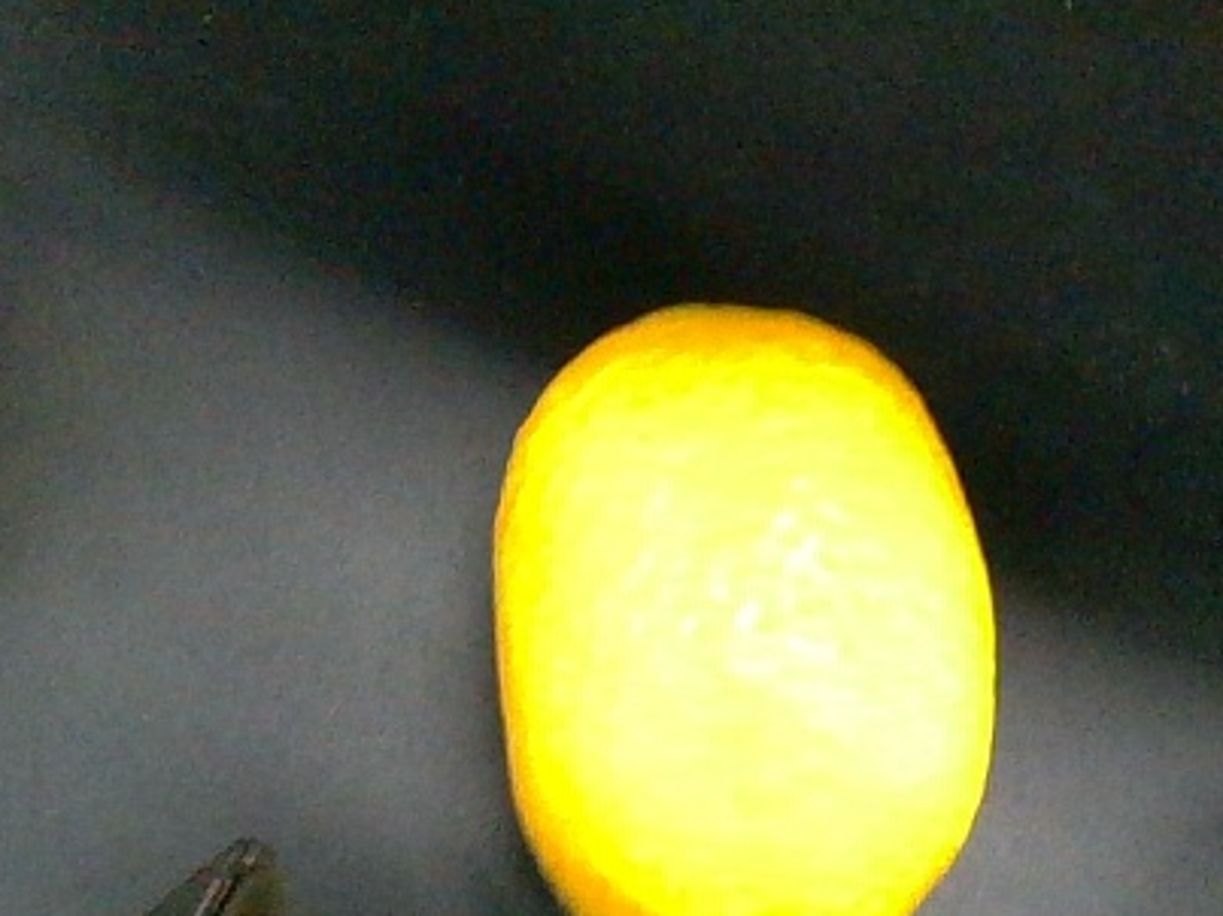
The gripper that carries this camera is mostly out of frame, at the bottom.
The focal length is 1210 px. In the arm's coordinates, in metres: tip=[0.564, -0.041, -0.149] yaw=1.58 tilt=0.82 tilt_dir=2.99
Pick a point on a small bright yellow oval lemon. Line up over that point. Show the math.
Small bright yellow oval lemon: at (745, 674)
Spot straight below the gripper: (699, 899)
Offset right in the image ≈ 0.003 m
Offset up in the image ≈ 0.022 m
Image right, in the arm's axes = (cos(yaw), sin(yaw)) = (cos(1.58), sin(1.58)) = (-0.009, 1.000)
Image up, in the arm's axes = (-sin(yaw), cos(yaw)) = (-1.000, -0.009)
Move = offset right × image right + offset up × image up = 0.003 × (-0.009, 1.000) + 0.022 × (-1.000, -0.009) = (-0.022, 0.003) m
Goal = tip + move = (0.564, -0.041) + (-0.022, 0.003) = (0.542, -0.038) m
Distance to move = √((-0.022)² + 0.003²) = 0.022 m
Lined up to begin with (within 0.02 m)? 0.022 ≥ 0.02, so no
